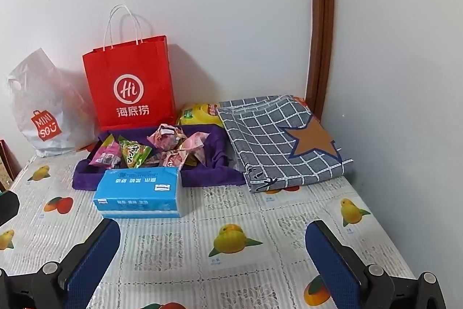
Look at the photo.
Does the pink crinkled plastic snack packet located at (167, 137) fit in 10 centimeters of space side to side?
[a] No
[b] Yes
[b]
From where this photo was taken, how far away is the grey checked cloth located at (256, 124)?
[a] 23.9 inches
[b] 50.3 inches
[a]
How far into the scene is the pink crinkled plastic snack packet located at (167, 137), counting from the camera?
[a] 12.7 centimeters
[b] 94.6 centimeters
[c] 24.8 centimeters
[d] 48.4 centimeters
[d]
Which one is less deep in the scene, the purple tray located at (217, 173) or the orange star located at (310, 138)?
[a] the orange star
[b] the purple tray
[b]
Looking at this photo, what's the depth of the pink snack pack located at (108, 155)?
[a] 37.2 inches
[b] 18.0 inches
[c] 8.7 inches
[b]
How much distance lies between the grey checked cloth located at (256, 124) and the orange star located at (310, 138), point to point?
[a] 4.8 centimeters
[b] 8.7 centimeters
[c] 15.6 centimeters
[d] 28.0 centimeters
[c]
